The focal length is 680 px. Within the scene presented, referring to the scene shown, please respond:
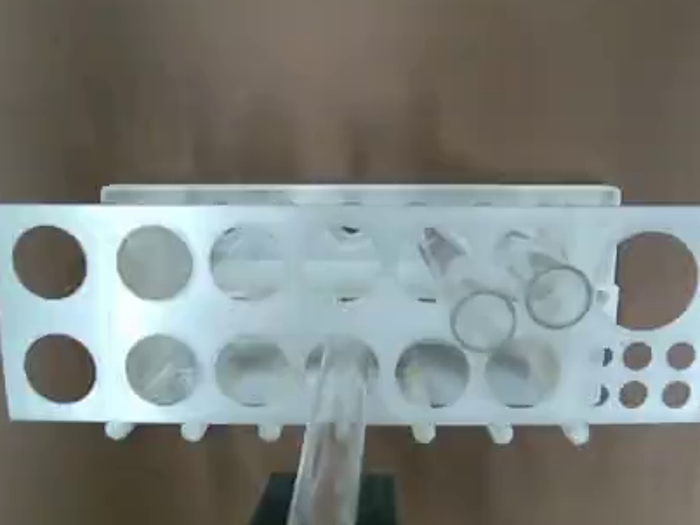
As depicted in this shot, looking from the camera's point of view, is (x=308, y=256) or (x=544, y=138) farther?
(x=544, y=138)

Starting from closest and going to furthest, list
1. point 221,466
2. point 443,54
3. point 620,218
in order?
1. point 620,218
2. point 443,54
3. point 221,466

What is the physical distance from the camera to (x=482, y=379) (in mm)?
208

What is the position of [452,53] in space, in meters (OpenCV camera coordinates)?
(0.043, -0.087, 0.283)

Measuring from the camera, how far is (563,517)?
0.320m

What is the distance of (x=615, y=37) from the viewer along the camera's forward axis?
0.279m

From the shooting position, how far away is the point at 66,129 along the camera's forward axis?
0.296 meters

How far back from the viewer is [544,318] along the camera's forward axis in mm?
149

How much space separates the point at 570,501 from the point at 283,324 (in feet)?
0.641

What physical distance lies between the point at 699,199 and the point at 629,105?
0.170 ft

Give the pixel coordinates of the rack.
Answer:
[73, 312]

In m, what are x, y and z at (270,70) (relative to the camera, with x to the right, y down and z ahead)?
(-0.033, -0.080, 0.288)

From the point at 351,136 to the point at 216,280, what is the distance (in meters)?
0.112

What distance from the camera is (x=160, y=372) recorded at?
0.216 metres

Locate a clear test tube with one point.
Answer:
[329,459]

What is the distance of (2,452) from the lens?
324mm

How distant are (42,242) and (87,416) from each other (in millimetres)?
121

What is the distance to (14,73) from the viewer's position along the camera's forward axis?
29.2cm

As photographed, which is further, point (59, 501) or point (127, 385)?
point (59, 501)
